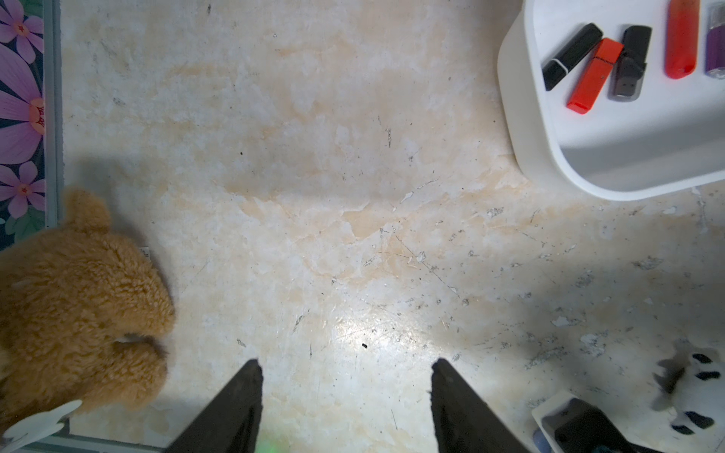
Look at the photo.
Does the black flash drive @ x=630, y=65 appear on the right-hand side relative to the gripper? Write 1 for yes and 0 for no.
1

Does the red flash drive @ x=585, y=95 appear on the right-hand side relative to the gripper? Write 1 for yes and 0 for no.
1

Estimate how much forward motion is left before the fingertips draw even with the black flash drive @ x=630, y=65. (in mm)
About 180 mm.

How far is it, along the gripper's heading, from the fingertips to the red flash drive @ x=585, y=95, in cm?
It's 17.4 cm.

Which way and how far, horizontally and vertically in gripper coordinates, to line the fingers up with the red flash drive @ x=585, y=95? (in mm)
Go 193 mm right and 84 mm up.

